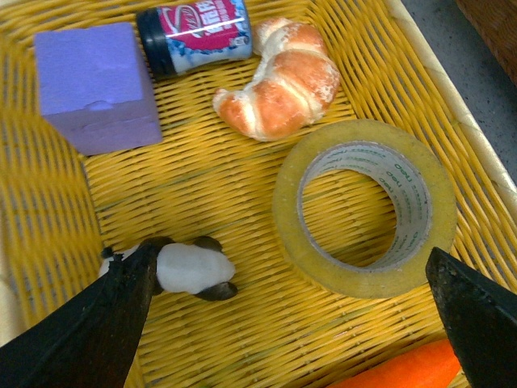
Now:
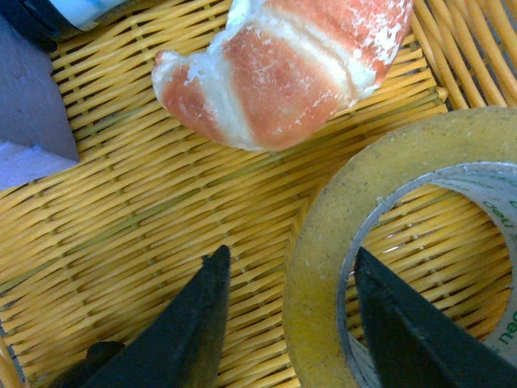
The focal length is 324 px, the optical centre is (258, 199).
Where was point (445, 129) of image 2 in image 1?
[347, 126]
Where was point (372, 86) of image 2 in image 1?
[321, 113]
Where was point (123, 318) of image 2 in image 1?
[174, 231]
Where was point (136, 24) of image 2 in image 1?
[201, 77]
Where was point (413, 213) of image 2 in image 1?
[344, 186]
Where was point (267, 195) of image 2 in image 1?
[264, 170]
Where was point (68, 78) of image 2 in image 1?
[160, 99]
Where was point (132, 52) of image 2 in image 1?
[197, 89]
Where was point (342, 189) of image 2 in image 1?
[303, 147]
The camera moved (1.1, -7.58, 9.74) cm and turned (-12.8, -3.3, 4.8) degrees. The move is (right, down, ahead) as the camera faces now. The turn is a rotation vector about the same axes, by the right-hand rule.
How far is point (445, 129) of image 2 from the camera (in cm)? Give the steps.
In image 1: (347, 126)
Lens distortion: small
With the camera's turn undone = (347, 126) rotated by (12.8, 3.3, -4.8) degrees = (366, 33)
Disparity in y = 33 - 129 = -96 px
Pixels from centre = 33 - 199 = -166 px
Depth = (focal length * move down - pixels from centre * move ahead) / disparity = (324 * (-7.58) - (-166) * 9.74) / (-96) = (-2455.92 - (-1616.84)) / (-96) = -839.08 / (-96) = 8.7 cm
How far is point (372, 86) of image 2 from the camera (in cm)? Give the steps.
In image 1: (321, 113)
Lens distortion: small
With the camera's turn undone = (321, 113) rotated by (12.8, 3.3, -4.8) degrees = (336, 21)
Disparity in y = 21 - 86 = -65 px
Pixels from centre = 21 - 199 = -178 px
Depth = (focal length * move down - pixels from centre * move ahead) / disparity = (324 * (-7.58) - (-178) * 9.74) / (-65) = (-2455.92 - (-1733.72)) / (-65) = -722.2 / (-65) = 11.1 cm
